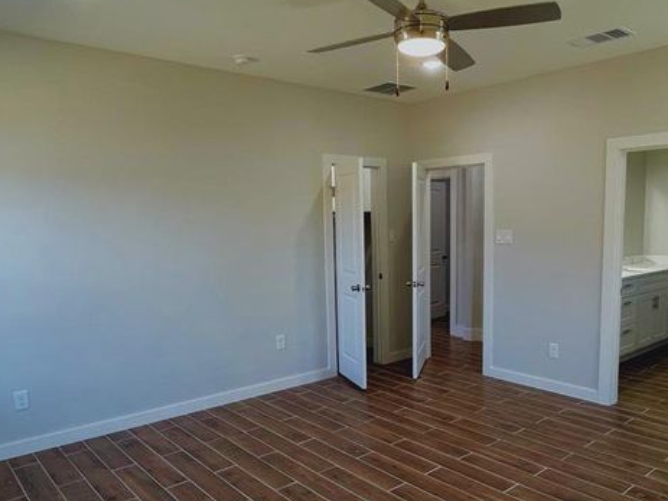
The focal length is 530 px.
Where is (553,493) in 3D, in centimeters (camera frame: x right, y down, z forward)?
(127, 140, 292)

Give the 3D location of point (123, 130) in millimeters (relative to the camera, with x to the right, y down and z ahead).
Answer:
(-1524, -868, 4121)

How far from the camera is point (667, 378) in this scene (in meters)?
4.84

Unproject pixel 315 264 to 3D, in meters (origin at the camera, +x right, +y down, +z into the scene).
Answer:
(-0.16, 0.15, 5.17)

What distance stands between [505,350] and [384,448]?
6.27 feet

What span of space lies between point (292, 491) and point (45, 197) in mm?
2560

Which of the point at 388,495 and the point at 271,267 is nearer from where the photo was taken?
the point at 388,495

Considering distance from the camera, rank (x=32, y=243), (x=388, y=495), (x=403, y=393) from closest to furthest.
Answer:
(x=388, y=495) < (x=32, y=243) < (x=403, y=393)

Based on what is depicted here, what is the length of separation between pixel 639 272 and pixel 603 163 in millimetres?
1691

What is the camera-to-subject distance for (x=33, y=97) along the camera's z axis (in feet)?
12.4

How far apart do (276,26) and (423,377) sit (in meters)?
3.40

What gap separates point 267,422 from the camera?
13.7 ft

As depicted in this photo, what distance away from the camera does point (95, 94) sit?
400 centimetres

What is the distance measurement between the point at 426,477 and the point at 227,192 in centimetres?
277

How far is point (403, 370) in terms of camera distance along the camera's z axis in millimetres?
5479

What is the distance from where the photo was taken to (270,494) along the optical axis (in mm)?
3090

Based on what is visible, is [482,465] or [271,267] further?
[271,267]

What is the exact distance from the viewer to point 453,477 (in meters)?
3.17

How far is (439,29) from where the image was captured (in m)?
2.49

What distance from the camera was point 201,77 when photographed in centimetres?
446

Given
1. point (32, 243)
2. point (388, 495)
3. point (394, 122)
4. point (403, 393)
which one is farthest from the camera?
point (394, 122)

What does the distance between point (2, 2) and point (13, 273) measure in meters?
1.64

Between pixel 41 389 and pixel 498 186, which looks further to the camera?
pixel 498 186
